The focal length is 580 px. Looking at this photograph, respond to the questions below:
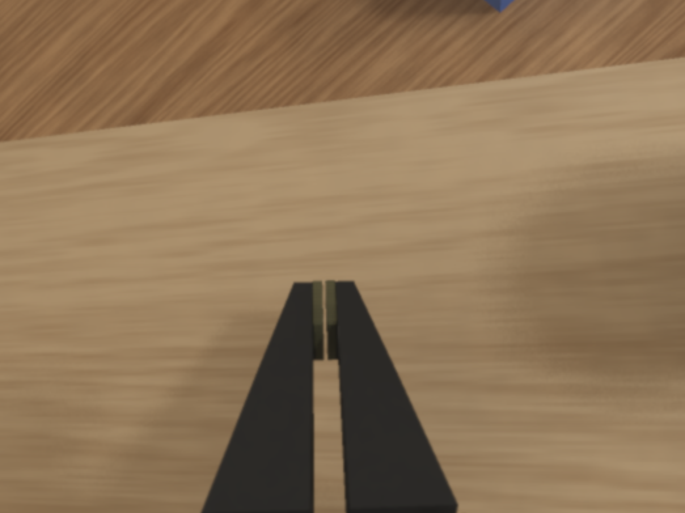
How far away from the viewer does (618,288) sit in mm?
163

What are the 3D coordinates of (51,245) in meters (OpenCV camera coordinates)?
(-0.104, -0.004, 0.206)

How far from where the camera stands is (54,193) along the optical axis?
0.210 m

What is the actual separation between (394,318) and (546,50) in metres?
0.096

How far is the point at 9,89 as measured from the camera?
225mm

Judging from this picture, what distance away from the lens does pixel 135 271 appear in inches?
7.75

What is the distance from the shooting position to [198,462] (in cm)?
18.0

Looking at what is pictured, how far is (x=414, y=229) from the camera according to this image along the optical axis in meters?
0.178

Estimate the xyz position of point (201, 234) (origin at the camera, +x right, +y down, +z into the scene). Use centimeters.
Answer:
(-4.8, -0.7, 19.4)

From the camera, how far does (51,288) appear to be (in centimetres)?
20.3

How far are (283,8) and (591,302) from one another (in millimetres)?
142

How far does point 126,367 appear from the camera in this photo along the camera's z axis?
19.1cm

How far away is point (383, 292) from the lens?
177 mm

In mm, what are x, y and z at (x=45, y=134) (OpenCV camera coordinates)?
(-113, -46, 217)

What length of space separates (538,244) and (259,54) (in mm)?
115

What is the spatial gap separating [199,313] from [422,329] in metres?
0.072
